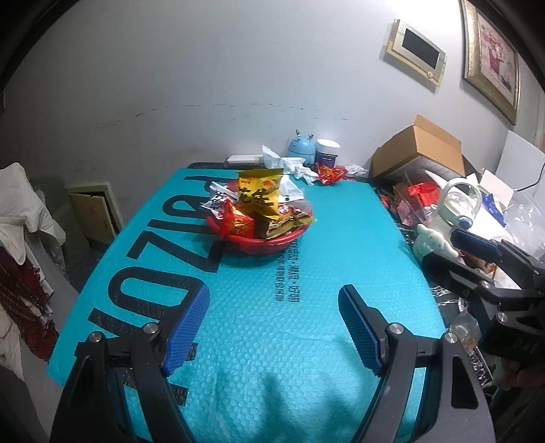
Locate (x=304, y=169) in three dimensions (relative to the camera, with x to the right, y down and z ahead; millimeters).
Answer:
(91, -165, 546)

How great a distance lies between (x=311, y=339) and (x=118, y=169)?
899 millimetres

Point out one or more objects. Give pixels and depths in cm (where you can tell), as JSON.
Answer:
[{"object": "loose red packet", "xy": [329, 174], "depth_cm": 54.9}, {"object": "teal bubble mat", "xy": [307, 307], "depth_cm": 27.3}, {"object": "red plastic basket", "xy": [273, 243], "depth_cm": 28.6}, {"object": "yellow packet", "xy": [260, 198], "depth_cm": 27.4}, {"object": "white character bottle", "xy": [456, 211]}, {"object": "cardboard box", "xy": [419, 150], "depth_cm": 39.8}]

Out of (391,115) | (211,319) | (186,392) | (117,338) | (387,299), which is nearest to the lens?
(117,338)

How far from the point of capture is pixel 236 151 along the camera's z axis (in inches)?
25.38

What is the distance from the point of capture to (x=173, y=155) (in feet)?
2.132

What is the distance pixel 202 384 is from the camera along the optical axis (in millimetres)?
178

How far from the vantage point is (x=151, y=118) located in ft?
1.821

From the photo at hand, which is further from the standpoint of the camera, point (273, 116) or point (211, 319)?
point (273, 116)

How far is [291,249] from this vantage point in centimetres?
35.9

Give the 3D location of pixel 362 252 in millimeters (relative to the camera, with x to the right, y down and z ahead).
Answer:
(169, 40, 361)

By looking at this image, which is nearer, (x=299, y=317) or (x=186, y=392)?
(x=186, y=392)

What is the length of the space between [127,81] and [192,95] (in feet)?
0.908

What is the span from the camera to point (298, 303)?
0.912ft

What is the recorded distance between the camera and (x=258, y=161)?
0.603m

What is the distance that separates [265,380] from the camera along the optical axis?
19.1 centimetres

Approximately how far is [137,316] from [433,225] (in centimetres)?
50.8

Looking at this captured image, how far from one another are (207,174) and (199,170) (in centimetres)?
4.4
